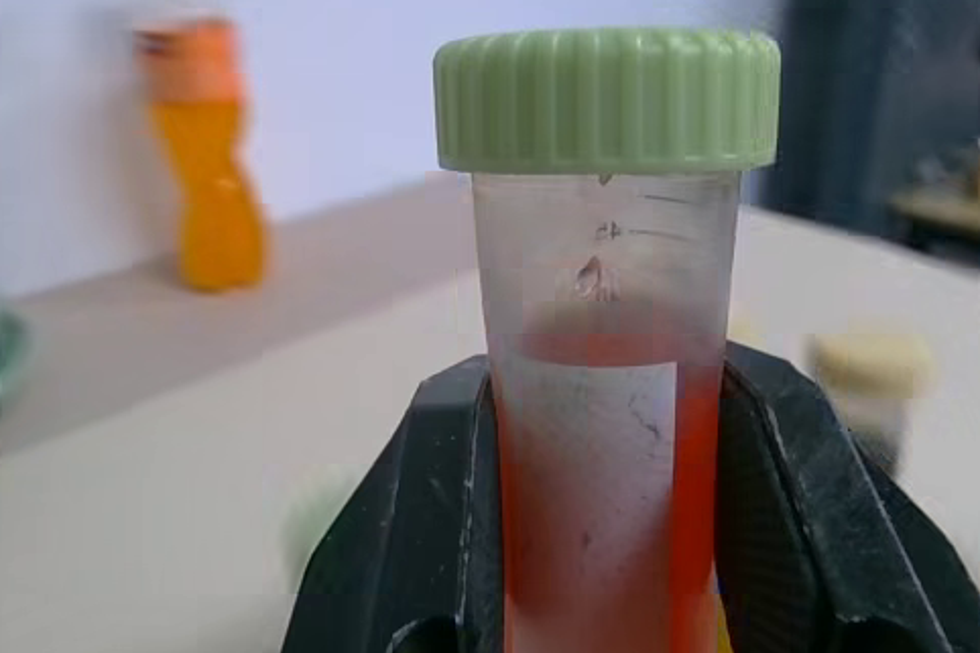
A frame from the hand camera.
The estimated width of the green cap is 12 millimeters.
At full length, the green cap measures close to 32 millimeters.
